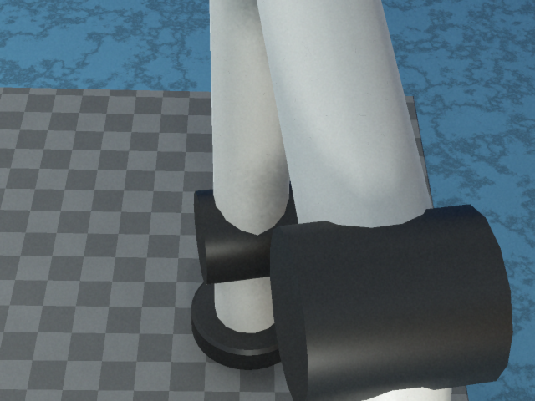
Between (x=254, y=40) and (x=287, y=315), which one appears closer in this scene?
(x=287, y=315)

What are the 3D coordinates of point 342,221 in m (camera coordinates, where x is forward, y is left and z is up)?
(0.504, -0.038, -0.011)

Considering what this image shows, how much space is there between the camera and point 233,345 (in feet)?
3.429

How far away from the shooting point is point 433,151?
93.83 inches

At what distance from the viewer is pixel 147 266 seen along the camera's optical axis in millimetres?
1163

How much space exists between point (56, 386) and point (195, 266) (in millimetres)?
220

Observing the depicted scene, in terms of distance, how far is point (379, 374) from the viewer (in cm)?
48.2

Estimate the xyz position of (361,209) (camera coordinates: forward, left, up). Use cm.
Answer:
(50.3, -4.8, -0.4)

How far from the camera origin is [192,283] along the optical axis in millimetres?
1148

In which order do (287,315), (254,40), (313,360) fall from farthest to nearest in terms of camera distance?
(254,40), (287,315), (313,360)

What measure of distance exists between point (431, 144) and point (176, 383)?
4.853 feet

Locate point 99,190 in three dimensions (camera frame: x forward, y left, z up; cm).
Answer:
(124.9, 21.5, 1.2)

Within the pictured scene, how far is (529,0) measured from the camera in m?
2.859

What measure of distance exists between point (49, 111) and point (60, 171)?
0.123 meters

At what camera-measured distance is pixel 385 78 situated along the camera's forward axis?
54.1 cm

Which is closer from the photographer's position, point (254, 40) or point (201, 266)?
point (254, 40)

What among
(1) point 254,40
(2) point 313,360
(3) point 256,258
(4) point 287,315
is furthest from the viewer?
(3) point 256,258

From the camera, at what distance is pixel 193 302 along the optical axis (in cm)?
108.6

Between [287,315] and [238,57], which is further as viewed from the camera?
[238,57]

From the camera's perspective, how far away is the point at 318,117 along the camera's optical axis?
52.7cm

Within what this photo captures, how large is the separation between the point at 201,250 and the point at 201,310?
0.108 metres

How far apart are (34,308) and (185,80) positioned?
4.895 ft

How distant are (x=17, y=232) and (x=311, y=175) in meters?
0.749
